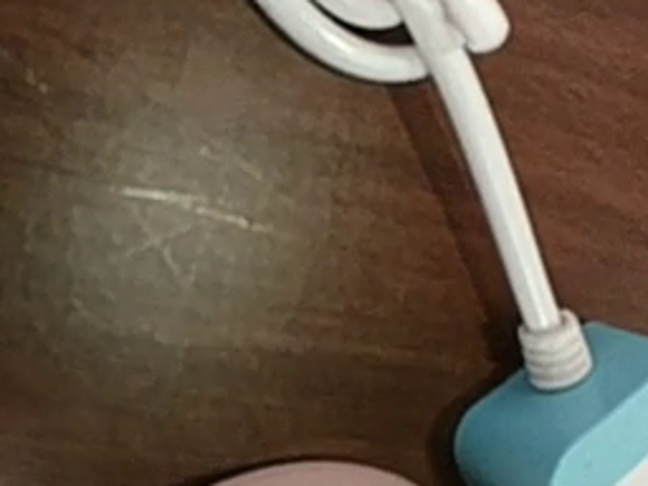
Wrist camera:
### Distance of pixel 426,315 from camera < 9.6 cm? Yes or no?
No.

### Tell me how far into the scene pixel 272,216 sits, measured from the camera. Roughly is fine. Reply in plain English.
It's 15 cm away.

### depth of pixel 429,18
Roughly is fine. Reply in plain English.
Maybe 14 cm.

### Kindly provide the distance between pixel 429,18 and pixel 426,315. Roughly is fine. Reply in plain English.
6 cm

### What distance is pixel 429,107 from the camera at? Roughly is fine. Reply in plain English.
It's roughly 16 cm from the lens.

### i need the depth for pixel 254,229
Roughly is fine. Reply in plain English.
Maybe 15 cm.

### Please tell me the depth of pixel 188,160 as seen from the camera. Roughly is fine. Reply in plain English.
It's roughly 14 cm from the lens.

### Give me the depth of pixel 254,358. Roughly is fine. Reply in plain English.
15 cm from the camera.

